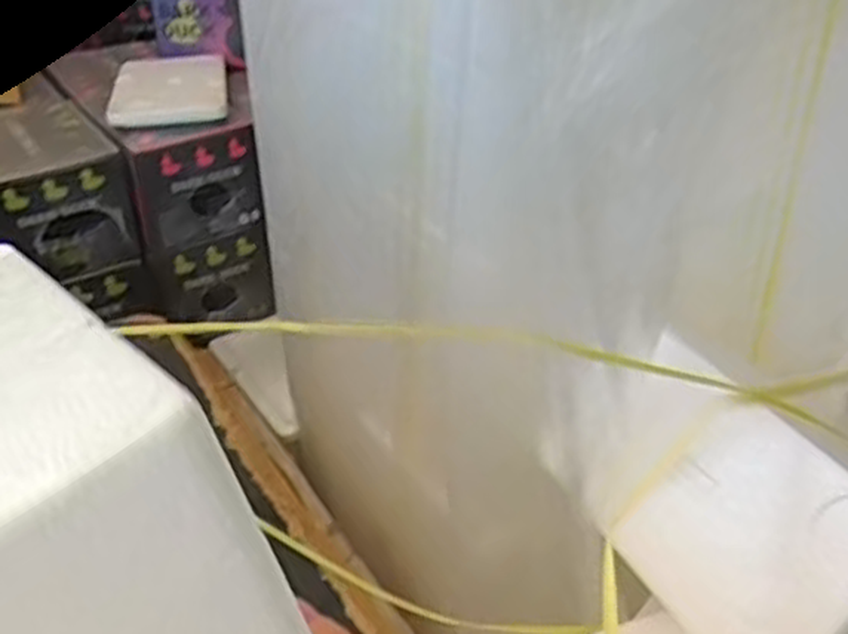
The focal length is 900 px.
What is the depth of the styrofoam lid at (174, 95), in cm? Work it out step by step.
Edges: (107, 103), (228, 95)
True span ≈ 18.0 cm
Span in pixels = √((228 − 107)² + (103 − 95)²) = 121 px
Depth = focal length × true span / span in pixels = 900 × 18.0 / 121 = 133.9 cm
